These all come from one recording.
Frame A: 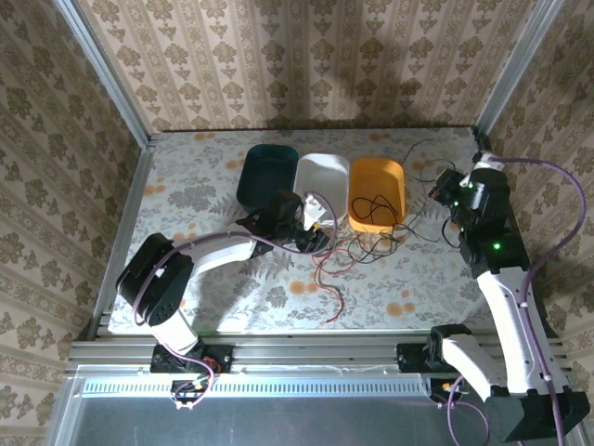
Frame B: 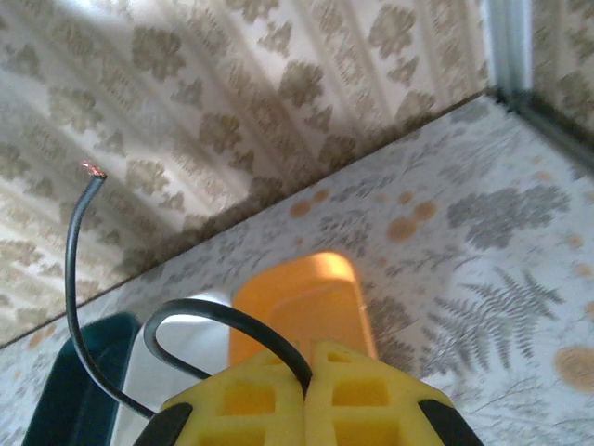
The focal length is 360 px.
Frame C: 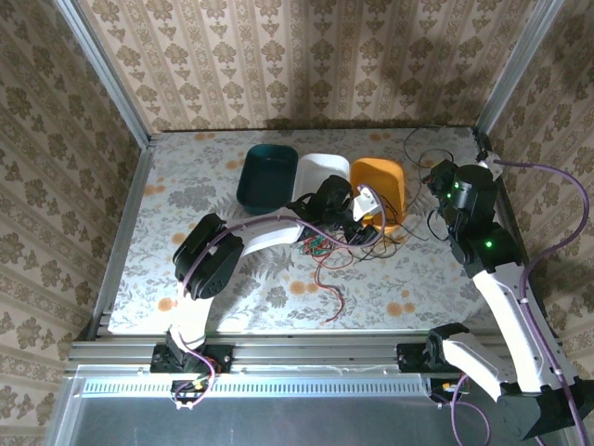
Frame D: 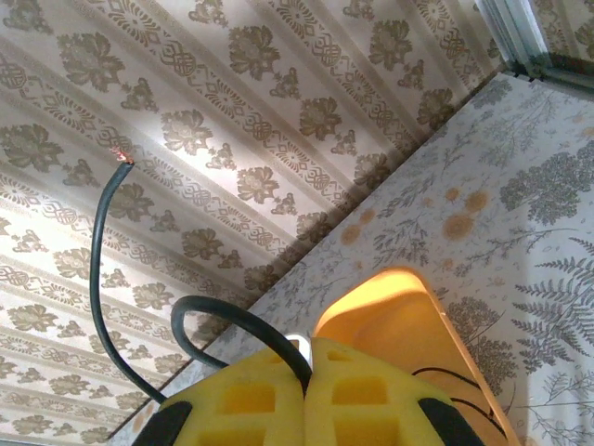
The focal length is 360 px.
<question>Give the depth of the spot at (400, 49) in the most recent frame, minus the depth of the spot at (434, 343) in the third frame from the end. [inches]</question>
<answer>5.4 inches</answer>
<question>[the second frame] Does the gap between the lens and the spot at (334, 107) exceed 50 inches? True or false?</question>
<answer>False</answer>
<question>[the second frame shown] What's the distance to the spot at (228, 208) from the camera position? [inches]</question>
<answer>Approx. 25.5 inches</answer>
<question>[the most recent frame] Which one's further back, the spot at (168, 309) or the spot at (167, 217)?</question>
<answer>The spot at (168, 309)</answer>
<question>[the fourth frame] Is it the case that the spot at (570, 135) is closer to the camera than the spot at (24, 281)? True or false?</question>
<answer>True</answer>
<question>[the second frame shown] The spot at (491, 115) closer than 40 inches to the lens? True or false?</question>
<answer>True</answer>
